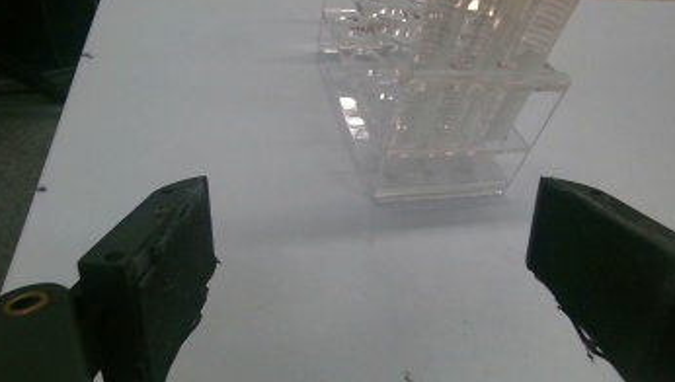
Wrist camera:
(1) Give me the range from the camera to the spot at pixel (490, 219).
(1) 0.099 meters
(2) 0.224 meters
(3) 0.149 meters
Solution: 2
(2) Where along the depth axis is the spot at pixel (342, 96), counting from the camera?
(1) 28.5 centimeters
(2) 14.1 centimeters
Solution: 1
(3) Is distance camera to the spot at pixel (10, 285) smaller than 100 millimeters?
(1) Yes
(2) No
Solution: 2
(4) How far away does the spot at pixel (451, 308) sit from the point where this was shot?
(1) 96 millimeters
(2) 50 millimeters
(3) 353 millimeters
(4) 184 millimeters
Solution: 4
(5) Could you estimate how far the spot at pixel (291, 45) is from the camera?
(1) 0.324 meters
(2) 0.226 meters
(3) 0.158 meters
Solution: 1
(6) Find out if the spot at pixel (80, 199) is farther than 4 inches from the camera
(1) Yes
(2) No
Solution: 1
